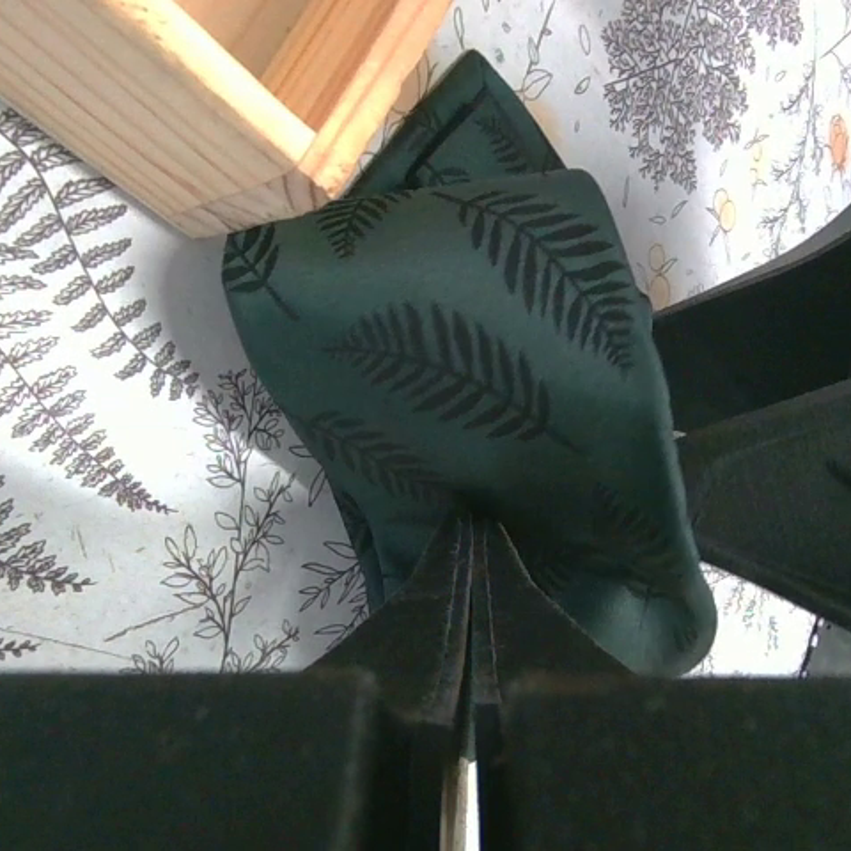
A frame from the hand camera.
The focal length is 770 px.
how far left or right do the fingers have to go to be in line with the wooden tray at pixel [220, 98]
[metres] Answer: 0.03 m to the left
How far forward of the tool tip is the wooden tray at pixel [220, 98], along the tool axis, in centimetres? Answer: 1 cm
